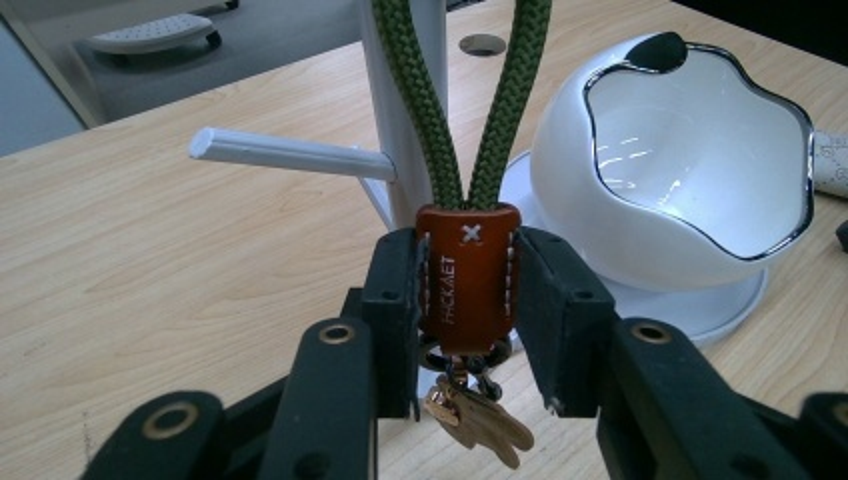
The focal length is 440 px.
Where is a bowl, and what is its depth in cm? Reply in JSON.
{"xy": [691, 151], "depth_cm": 26.2}
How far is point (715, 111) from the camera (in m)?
0.246
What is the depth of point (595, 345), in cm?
7.5
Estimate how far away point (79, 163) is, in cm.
34.3
